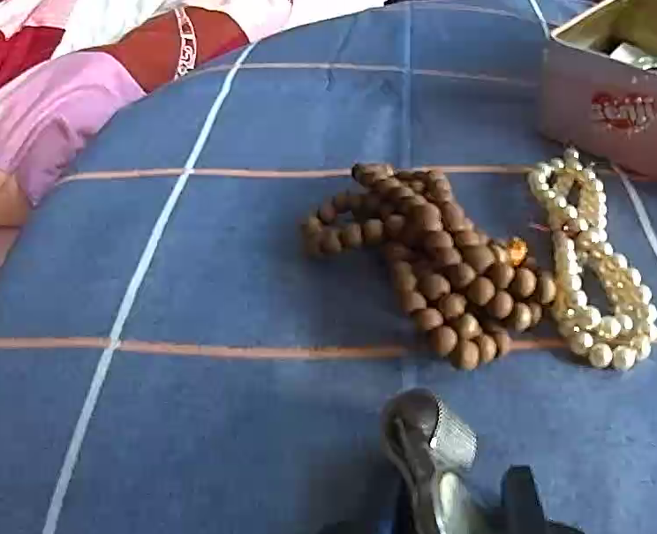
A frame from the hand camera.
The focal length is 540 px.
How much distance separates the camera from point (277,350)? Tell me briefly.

It's roughly 6.0 in from the lens.

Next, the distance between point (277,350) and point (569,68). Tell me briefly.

The distance is about 6.4 in.

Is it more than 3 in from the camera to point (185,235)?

yes

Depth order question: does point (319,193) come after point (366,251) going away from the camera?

yes

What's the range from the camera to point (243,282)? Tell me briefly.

Roughly 6.9 in.

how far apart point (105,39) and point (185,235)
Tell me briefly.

About 25.1 in, straight-line.

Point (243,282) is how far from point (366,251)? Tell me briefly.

1.6 in or so.

